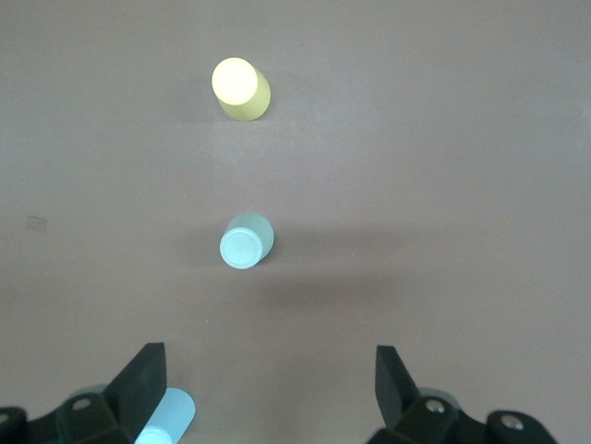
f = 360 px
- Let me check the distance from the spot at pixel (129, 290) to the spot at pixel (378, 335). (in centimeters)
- 40.3 centimeters
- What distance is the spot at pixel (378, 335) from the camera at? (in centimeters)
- 57.3 centimeters
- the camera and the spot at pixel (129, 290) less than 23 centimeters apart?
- no
